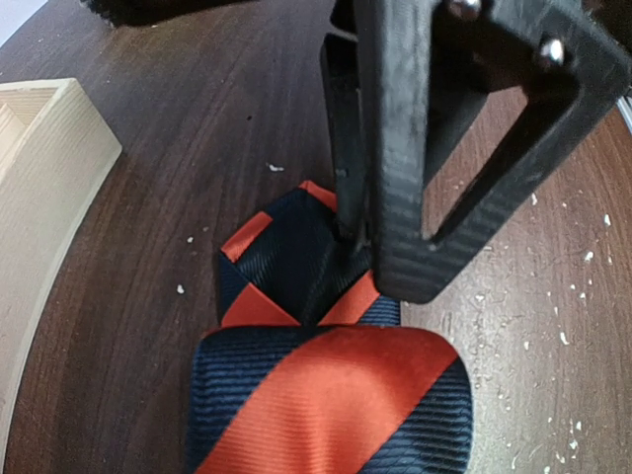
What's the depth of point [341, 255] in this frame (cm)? 12.4 cm.
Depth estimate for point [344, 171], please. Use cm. 11.4 cm.
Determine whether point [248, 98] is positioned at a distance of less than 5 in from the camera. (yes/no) No.
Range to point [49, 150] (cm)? 10.5 cm.
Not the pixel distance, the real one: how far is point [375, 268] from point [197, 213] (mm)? 95 mm.
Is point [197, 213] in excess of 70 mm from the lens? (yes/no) Yes.
